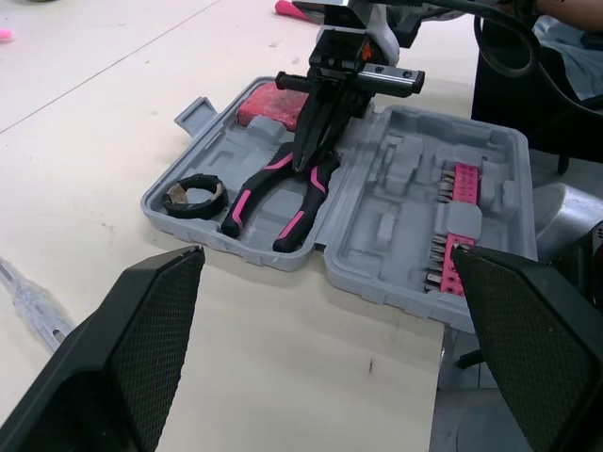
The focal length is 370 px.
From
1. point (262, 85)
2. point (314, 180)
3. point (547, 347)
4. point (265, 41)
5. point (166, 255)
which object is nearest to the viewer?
point (547, 347)

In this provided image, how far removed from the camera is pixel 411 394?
185 mm

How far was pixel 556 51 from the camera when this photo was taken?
33.52 inches

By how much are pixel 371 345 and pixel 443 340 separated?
0.133 feet

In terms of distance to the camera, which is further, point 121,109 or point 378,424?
point 121,109

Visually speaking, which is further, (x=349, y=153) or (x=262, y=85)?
(x=262, y=85)

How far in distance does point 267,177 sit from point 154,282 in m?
0.197

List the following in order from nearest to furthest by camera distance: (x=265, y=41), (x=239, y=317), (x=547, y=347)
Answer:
(x=547, y=347), (x=239, y=317), (x=265, y=41)

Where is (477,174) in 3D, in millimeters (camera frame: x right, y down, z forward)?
(134, -39, 273)

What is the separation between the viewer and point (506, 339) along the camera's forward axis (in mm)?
77

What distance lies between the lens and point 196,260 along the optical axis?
0.093 metres

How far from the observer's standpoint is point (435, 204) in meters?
0.261

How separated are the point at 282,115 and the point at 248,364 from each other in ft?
0.686

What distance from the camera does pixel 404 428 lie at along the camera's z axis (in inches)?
6.88

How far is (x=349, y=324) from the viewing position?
21.0cm

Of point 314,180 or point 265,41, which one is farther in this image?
point 265,41

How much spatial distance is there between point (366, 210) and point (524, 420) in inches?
7.42

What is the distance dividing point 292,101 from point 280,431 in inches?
10.26

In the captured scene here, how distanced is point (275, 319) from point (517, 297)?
0.507ft

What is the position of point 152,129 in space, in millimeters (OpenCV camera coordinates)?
(-135, -90, 338)

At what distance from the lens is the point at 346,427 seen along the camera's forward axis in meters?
0.175

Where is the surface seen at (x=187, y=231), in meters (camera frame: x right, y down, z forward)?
(-0.070, 0.003, 0.235)

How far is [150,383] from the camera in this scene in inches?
2.72
